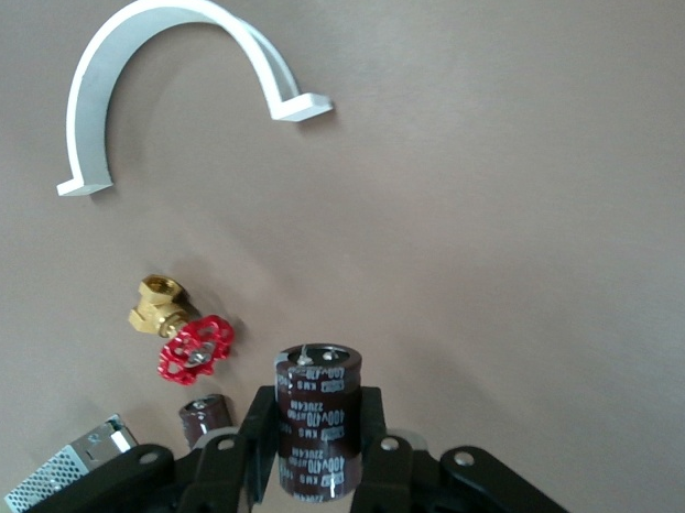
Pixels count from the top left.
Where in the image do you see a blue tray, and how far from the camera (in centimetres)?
The camera can't see the blue tray from here.
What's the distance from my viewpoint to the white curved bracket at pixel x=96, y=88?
28.3cm
